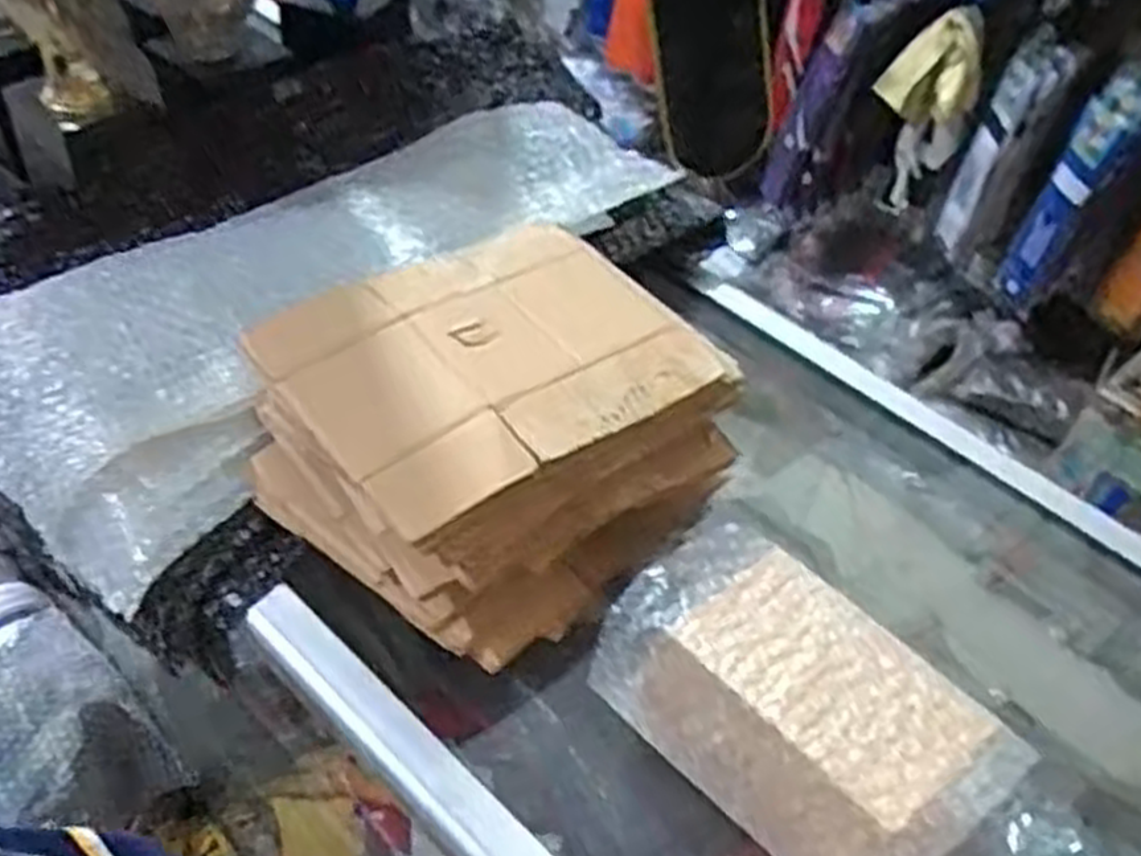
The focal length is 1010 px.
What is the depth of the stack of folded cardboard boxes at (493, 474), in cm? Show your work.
Endpoints: (246, 336), (597, 612)
Real span ≈ 24.6 cm
Apparent span = sqrt((597 - 246)^2 + (612 - 336)^2) = 447 px
Distance from the camera = focal length * real span / apparent span = 1010 * 24.6 / 447 = 55.6 cm
